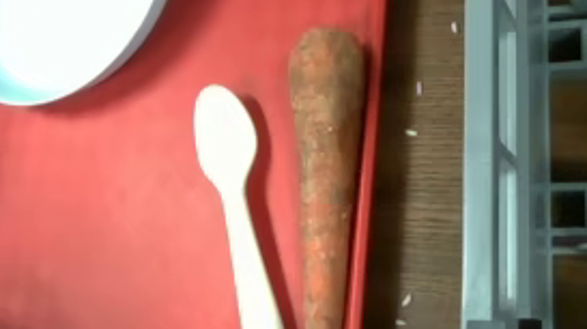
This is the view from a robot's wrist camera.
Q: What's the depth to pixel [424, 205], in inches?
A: 12.3 in from the camera.
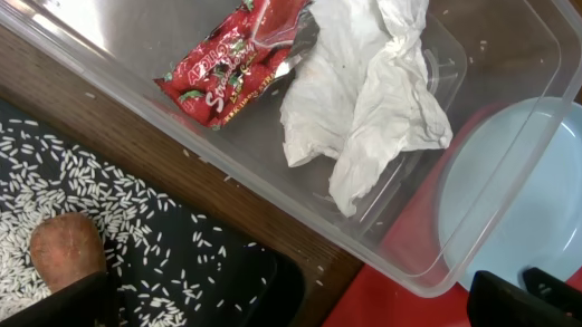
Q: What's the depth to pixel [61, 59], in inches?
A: 8.4 in from the camera.
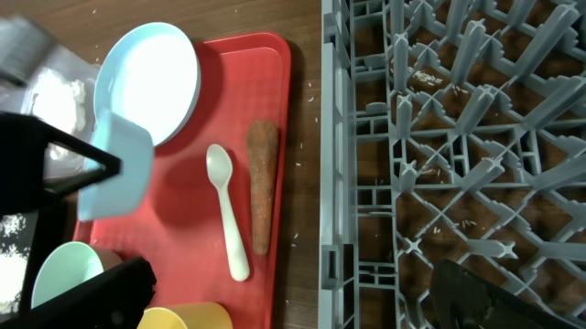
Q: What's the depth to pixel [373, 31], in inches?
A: 13.0 in from the camera.
